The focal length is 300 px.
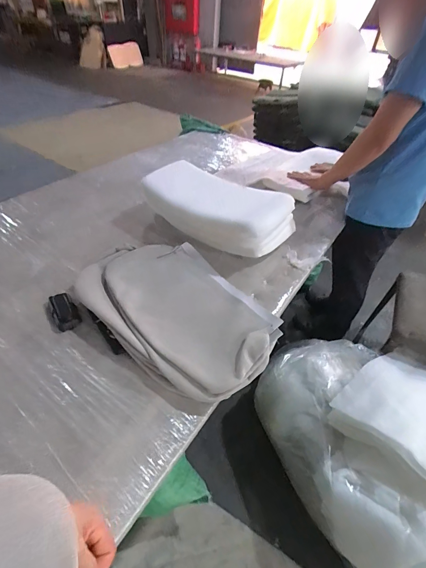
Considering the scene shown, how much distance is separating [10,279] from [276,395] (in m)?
0.92

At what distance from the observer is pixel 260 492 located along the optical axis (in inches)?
44.75

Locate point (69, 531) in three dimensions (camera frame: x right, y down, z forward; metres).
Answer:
(-0.138, 0.237, 0.291)

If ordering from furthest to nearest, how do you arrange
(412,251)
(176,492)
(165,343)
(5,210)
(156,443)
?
(412,251)
(5,210)
(176,492)
(165,343)
(156,443)

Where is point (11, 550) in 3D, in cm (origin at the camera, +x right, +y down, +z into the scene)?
(-17.4, 23.0, 26.2)

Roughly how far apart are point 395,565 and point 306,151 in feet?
4.78

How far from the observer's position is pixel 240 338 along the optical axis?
657 millimetres

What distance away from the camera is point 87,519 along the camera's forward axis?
336 millimetres

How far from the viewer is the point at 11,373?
610mm

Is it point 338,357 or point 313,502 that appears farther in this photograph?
point 338,357

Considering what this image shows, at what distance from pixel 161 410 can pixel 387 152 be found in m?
0.93

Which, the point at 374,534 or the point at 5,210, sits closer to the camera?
the point at 374,534

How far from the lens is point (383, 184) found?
37.75 inches

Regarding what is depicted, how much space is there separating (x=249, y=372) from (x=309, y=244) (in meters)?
0.55

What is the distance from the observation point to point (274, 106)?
2.03 meters

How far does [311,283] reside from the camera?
1877 millimetres

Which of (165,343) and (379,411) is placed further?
(379,411)

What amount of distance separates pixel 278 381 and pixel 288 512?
0.47 meters

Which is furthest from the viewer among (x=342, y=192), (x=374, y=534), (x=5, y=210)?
(x=342, y=192)

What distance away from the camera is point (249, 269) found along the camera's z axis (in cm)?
86.5

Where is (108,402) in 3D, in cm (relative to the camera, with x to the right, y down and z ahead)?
(-20.1, 22.8, 58.3)

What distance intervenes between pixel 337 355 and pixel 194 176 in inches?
33.04

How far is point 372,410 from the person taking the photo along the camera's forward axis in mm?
916
